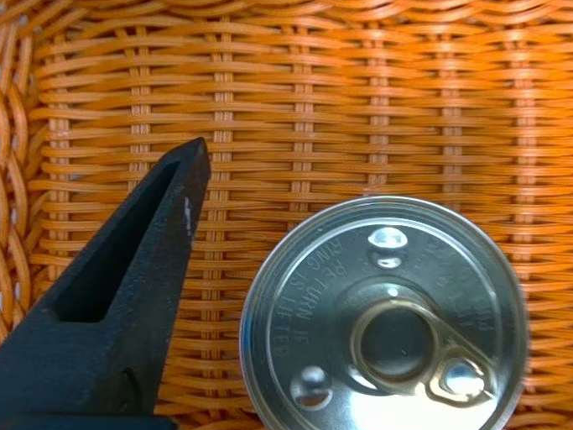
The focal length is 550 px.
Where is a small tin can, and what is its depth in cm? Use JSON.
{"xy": [384, 320], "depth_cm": 13.2}
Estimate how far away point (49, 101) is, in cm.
16.6
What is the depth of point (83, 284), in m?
0.088
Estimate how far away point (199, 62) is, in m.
0.169
